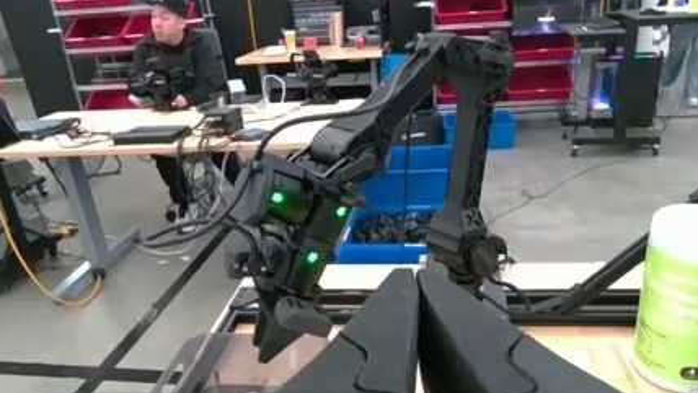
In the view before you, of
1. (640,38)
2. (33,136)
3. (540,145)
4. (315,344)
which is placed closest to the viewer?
(315,344)

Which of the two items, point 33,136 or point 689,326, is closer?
point 689,326

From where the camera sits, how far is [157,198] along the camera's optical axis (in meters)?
3.81

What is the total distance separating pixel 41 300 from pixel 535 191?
291.3cm

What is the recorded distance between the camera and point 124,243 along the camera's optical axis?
121.81 inches

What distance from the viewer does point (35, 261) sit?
2983 mm

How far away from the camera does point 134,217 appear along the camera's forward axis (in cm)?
351.8

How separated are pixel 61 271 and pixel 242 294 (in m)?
2.44

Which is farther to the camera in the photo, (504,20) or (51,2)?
(51,2)

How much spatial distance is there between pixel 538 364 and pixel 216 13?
543.3 centimetres

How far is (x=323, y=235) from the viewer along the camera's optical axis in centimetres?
58.2

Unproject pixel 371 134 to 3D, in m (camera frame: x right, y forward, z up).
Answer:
(0.025, 0.593, 0.069)

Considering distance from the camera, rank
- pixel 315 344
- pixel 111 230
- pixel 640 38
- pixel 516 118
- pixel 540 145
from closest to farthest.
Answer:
1. pixel 315 344
2. pixel 111 230
3. pixel 640 38
4. pixel 540 145
5. pixel 516 118

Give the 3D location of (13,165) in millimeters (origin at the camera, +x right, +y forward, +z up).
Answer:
(-1831, 2943, 169)

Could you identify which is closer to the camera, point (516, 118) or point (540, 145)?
point (540, 145)

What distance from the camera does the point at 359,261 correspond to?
2.36 metres

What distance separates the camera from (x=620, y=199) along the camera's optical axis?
3.16 metres

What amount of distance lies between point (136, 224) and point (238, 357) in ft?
9.55

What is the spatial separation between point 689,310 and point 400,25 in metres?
4.45

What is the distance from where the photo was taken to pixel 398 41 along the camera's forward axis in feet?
15.63

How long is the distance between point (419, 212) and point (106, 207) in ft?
7.52

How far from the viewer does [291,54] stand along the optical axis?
4363 mm

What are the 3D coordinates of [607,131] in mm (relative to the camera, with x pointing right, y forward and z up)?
(2057, 4115, 519)
